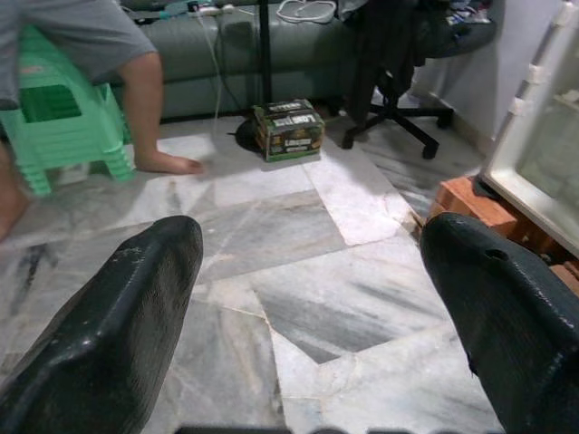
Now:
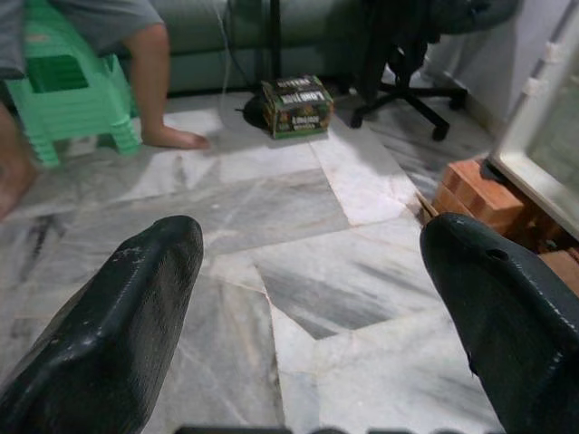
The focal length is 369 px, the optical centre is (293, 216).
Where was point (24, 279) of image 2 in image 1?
[15, 312]
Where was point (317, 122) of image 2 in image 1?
[309, 144]
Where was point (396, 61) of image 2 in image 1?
[384, 83]
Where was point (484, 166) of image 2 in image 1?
[476, 183]
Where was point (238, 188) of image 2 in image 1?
[233, 211]
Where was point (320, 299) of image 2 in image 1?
[320, 322]
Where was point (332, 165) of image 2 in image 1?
[325, 186]
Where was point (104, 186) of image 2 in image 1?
[97, 213]
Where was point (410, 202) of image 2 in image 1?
[404, 220]
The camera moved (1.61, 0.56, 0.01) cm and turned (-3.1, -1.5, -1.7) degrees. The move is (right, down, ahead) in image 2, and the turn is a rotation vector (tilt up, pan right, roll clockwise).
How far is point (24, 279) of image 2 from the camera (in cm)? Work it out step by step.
In image 1: (15, 312)
Lens distortion: small
With the camera's turn undone = (15, 312) rotated by (3.1, 1.5, 1.7) degrees = (31, 282)
Parallax in x = 31 − 24 = 7 px, too small to triangulate
Depth ≈ 93.5 cm
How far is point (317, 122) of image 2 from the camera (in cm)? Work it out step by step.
In image 1: (309, 144)
Lens distortion: small
With the camera's turn undone = (309, 144) rotated by (3.1, 1.5, 1.7) degrees = (321, 124)
Parallax in x = 321 − 317 = 4 px, too small to triangulate
Depth ≈ 138.6 cm
